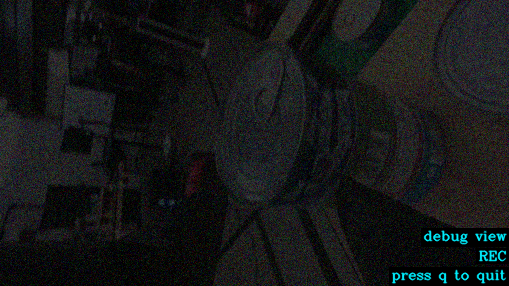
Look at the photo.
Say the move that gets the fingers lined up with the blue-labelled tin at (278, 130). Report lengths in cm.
left: 0.1, then up: 2.1
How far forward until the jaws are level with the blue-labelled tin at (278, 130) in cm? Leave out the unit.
1.7
